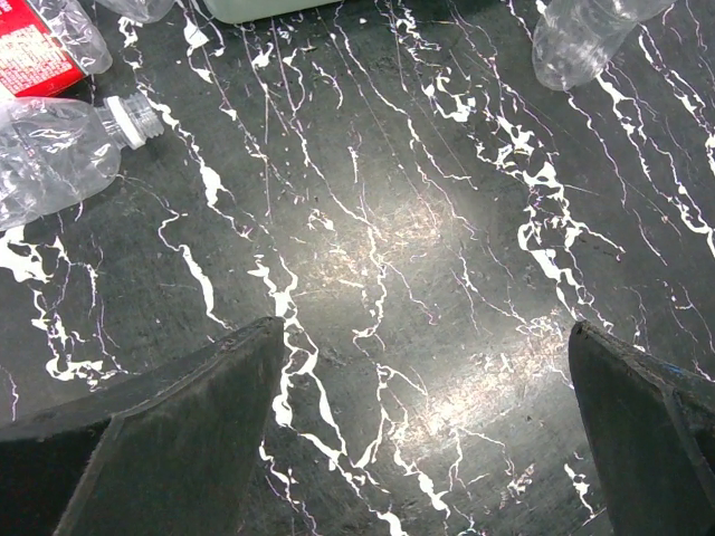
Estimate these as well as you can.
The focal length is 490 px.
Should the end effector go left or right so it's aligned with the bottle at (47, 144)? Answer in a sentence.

Relative to the end effector, the bottle at (47, 144) falls on the left.

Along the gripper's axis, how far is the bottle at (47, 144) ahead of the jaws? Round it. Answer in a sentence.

In the pointing direction, the distance still to close between the jaws and the bottle at (47, 144) is 6 in.

